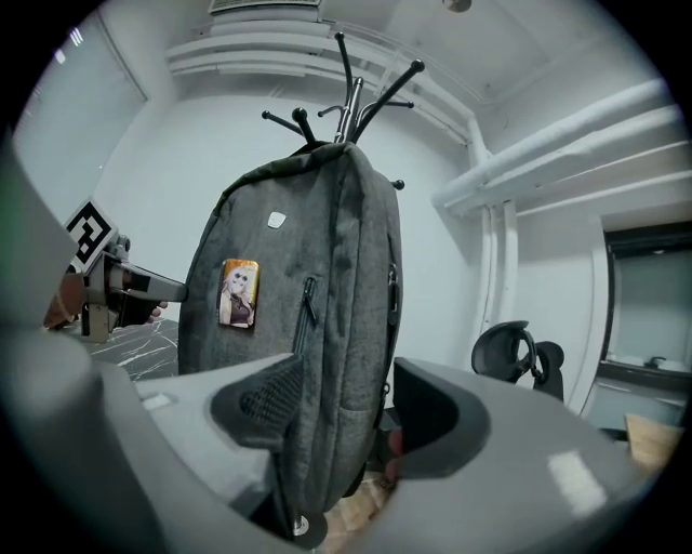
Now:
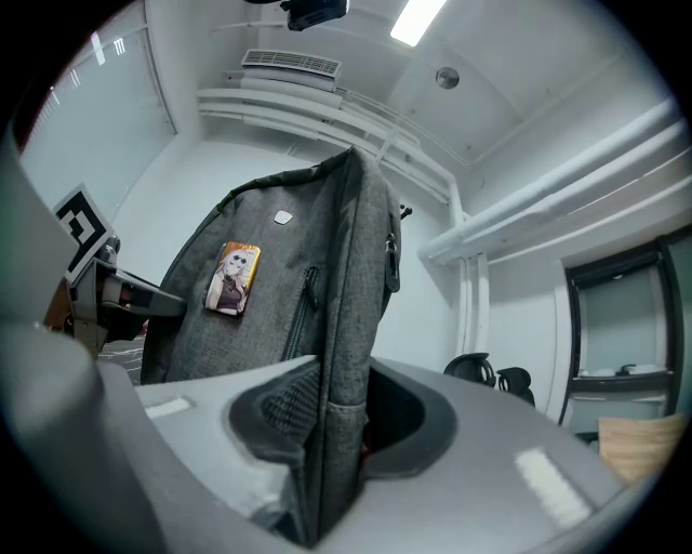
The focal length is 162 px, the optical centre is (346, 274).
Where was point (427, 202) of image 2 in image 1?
[442, 142]
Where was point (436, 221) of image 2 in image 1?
[452, 165]
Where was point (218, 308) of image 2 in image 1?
moved
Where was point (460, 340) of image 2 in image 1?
[481, 304]
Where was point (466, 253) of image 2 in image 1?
[490, 200]
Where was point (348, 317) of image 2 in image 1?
moved
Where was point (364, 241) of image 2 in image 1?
moved
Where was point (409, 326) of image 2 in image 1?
[422, 285]
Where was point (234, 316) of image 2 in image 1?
moved
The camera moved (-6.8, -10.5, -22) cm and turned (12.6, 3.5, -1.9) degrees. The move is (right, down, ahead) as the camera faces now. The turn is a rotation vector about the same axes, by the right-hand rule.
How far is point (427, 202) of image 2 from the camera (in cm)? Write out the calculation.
Match in image 1: (442, 142)
Lens distortion: too large to triangulate
Depth ≈ 189.3 cm
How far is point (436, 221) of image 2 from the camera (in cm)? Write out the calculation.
Match in image 1: (452, 165)
Lens distortion: too large to triangulate
Depth ≈ 187.1 cm
